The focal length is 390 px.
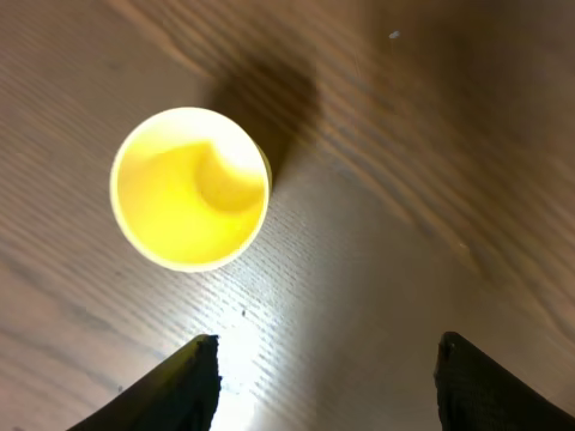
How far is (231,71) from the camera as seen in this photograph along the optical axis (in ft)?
0.884

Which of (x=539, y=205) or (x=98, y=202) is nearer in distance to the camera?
(x=539, y=205)

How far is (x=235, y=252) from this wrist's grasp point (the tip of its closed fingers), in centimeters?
11.3

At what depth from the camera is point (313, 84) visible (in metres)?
0.266

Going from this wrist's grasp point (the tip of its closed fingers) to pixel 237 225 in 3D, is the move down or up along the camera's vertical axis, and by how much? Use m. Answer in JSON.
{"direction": "up", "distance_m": 0.027}

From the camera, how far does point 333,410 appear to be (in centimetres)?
30.2

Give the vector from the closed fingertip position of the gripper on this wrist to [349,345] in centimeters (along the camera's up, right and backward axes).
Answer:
(-6.5, 4.0, -19.8)

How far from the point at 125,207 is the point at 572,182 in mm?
291

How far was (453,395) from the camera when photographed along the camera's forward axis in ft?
0.264

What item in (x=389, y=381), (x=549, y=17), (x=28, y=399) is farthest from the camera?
(x=28, y=399)

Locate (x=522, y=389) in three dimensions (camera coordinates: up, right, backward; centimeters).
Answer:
(-2.9, 4.0, -6.2)

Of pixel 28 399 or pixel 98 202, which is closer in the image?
pixel 98 202

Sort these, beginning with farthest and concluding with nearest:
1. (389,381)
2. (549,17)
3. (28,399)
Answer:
(28,399) > (389,381) > (549,17)

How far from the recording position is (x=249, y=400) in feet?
1.006

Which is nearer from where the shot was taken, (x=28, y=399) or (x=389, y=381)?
(x=389, y=381)

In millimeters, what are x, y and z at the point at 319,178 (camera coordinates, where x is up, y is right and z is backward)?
(26, 23, -275)

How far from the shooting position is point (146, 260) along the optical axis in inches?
11.62

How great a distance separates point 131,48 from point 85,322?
0.204 meters

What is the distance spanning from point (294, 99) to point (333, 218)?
87 millimetres

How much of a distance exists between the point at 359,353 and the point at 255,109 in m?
0.196

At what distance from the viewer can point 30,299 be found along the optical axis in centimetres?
30.8

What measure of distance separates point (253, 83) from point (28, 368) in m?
0.280

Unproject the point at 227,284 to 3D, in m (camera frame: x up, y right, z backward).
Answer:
(-0.051, -0.044, -0.293)

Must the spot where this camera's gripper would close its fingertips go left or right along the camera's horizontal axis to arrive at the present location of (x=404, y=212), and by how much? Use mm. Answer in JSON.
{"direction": "right", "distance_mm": 77}

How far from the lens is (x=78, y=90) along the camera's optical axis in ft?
0.920

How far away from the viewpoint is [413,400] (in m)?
0.295

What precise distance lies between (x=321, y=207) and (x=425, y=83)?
112 millimetres
